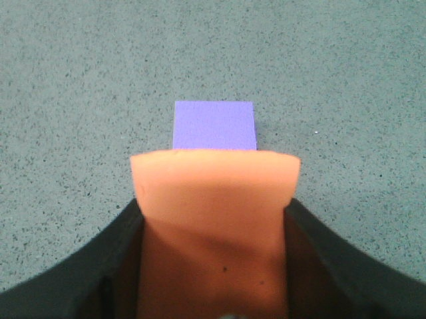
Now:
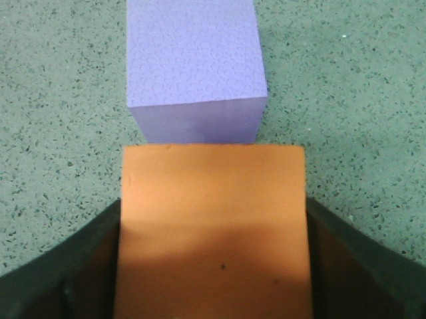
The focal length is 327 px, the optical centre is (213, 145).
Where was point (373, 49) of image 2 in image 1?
[336, 143]
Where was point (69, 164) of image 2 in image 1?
[117, 207]
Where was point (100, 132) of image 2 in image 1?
hidden
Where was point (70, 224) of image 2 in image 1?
hidden
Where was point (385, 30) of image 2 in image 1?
[345, 130]
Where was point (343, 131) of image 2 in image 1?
[312, 199]
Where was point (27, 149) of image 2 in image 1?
[88, 194]
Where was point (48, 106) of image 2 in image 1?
[106, 164]
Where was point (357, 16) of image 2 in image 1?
[325, 119]
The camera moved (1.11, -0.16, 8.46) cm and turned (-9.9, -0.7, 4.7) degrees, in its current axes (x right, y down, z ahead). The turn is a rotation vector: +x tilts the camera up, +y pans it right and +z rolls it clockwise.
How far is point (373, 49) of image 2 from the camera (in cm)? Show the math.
Same point in image 1: (336, 143)
Lens distortion: small
Corrected for the turn = (336, 143) rotated by (9.9, 0.7, -4.7) degrees = (340, 75)
Parallax in x = 340 − 373 = -33 px
Pixels from centre = 340 − 213 = 127 px
Depth = (focal length × move right − pixels from centre × move ahead) / parallax = (327 × 1.11 − 127 × 8.46) / (-33) = (362.97 − 1074.42) / (-33) = -711.45 / (-33) = 21.6 cm
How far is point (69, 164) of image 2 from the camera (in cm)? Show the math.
Same point in image 1: (117, 207)
Lens distortion: small
Corrected for the turn = (117, 207) rotated by (9.9, 0.7, -4.7) degrees = (126, 157)
Parallax in x = 126 − 69 = 57 px
Pixels from centre = 126 − 213 = -87 px
Depth = (focal length × move right − pixels from centre × move ahead) / parallax = (327 × 1.11 − (-87) × 8.46) / 57 = (362.97 − (-736.02)) / 57 = 1098.99 / 57 = 19.3 cm
